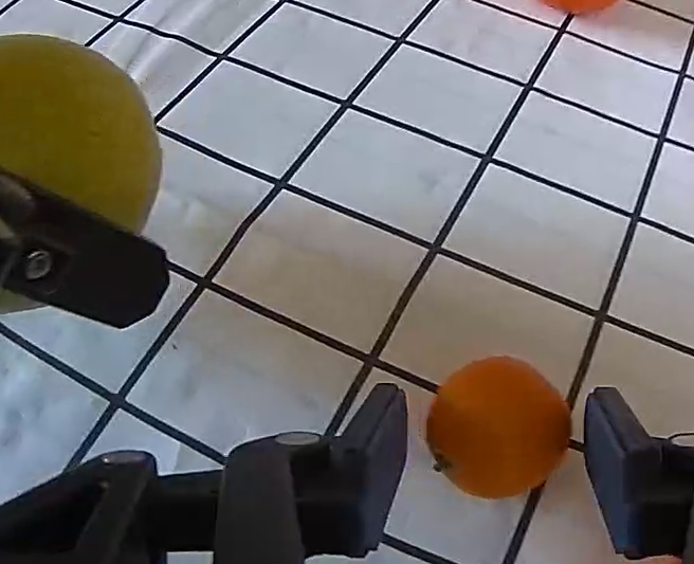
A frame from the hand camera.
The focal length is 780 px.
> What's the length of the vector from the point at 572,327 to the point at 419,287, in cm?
4.1 cm
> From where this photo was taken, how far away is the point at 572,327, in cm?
19.7 cm
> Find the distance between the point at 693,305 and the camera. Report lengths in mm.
202 mm
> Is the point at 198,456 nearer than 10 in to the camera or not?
yes
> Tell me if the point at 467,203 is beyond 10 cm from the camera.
yes
